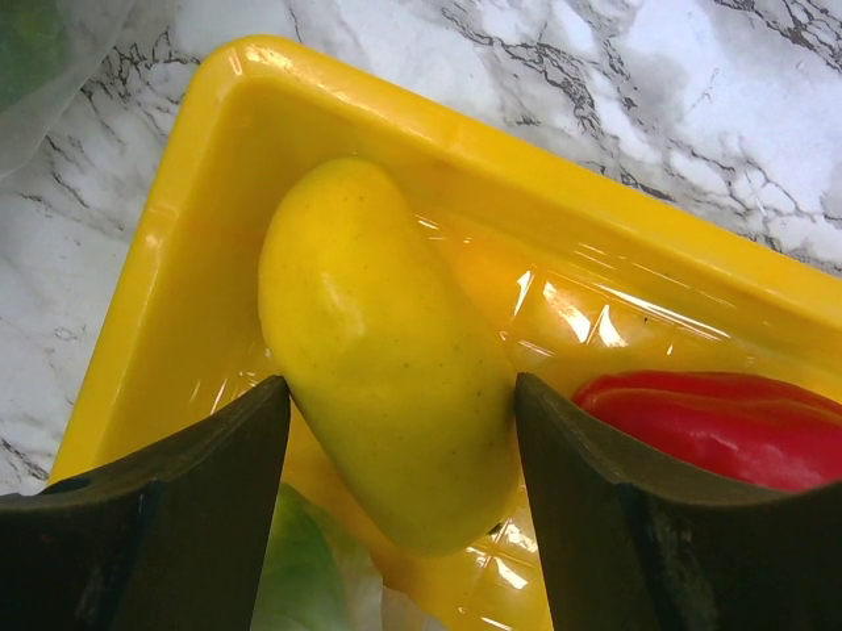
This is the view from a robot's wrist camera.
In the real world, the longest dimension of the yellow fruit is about 10.5 cm.
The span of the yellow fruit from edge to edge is 5.3 cm.
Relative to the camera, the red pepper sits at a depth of 11.8 cm.
